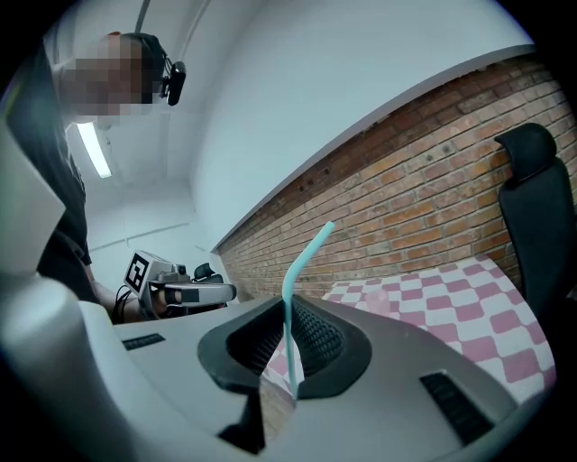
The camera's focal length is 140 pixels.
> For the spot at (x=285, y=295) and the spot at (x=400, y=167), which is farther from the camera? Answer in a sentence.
The spot at (x=400, y=167) is the farther one.
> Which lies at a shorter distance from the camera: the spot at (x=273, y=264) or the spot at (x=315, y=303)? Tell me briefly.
the spot at (x=315, y=303)
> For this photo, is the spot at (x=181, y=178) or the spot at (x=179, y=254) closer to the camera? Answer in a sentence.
It's the spot at (x=179, y=254).
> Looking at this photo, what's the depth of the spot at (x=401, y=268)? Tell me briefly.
Maybe 51.8 cm.
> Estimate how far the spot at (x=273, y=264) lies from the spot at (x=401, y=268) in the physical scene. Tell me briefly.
approx 98.7 cm
